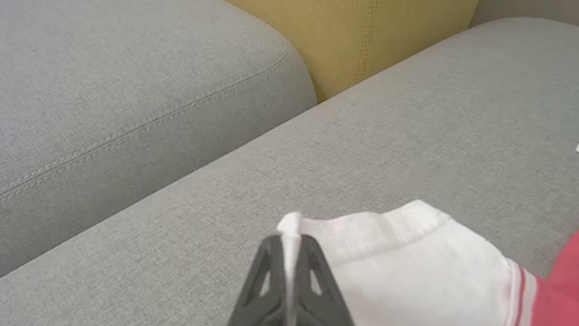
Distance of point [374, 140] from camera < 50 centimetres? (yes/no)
yes
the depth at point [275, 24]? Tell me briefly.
Depth: 60.2 centimetres.
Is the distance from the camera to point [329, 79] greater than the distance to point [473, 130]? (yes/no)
yes
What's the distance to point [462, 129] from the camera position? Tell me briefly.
Estimated at 31.4 centimetres.
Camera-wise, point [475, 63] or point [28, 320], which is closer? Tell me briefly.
point [28, 320]
